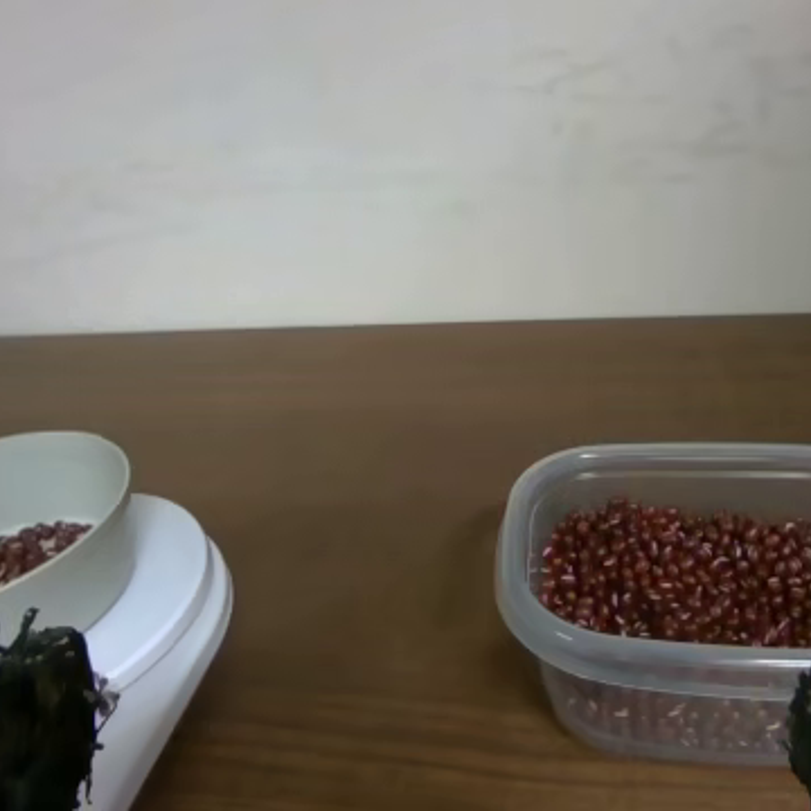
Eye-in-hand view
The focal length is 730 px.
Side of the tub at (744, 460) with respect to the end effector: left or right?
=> right
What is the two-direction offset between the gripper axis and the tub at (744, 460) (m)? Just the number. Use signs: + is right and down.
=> 0.118, 0.075
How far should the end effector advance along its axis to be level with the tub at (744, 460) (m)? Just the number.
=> 0.194
